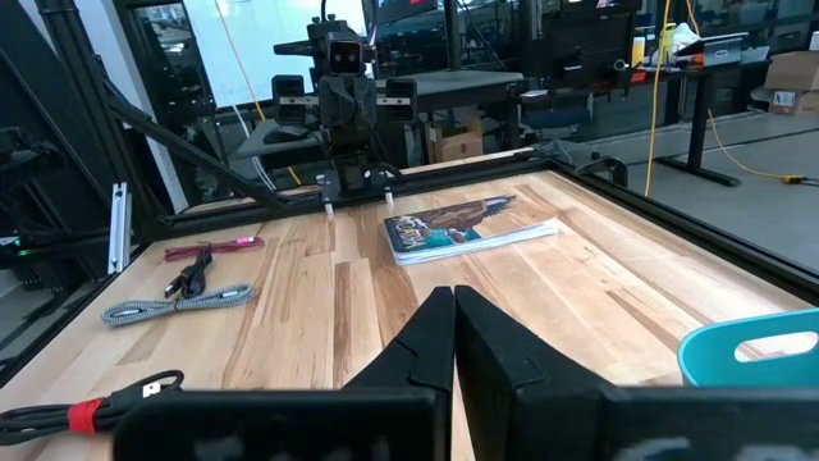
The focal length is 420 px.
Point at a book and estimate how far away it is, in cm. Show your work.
Position in the image: (442, 232)
Edges: (390, 243), (541, 212)
Apparent span = √((541 − 390)² + (243 − 212)²) = 154 px
Real span ≈ 22.1 cm
Distance = focal length × real span / apparent span = 420 × 22.1 / 154 = 60.3 cm
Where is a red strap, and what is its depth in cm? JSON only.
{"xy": [81, 410], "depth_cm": 30.6}
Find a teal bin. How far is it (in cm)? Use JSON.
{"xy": [709, 365], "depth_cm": 24.0}
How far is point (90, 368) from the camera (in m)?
0.40
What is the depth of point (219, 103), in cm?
288.0
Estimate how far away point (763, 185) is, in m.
2.55
